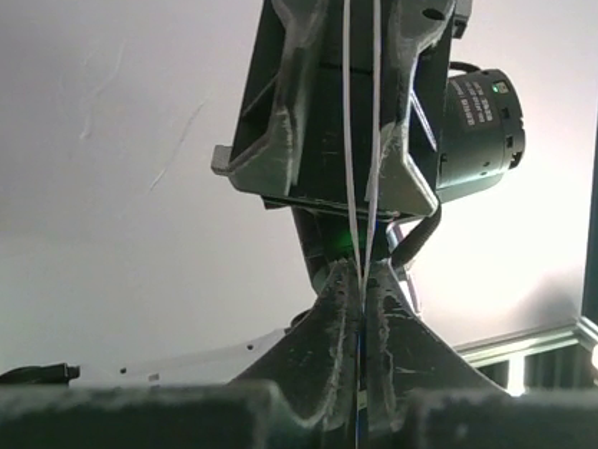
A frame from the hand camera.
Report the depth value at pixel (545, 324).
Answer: 1.094 meters.
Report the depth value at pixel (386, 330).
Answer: 0.098 meters.
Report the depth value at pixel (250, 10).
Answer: 0.777 meters.
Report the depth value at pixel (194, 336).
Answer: 0.923 meters.
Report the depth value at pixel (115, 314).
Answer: 0.882 meters.
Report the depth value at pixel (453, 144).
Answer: 0.293 meters.
